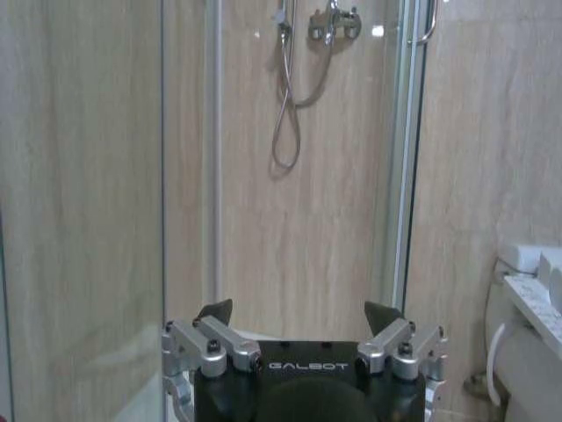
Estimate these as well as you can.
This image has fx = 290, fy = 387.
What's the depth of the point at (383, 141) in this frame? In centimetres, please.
109.5
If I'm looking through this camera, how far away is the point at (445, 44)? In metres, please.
1.039
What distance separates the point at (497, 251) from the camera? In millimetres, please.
1038
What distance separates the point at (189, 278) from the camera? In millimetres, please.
1206
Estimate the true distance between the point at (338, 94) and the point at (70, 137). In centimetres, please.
89.9
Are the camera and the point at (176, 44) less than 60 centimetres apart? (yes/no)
no
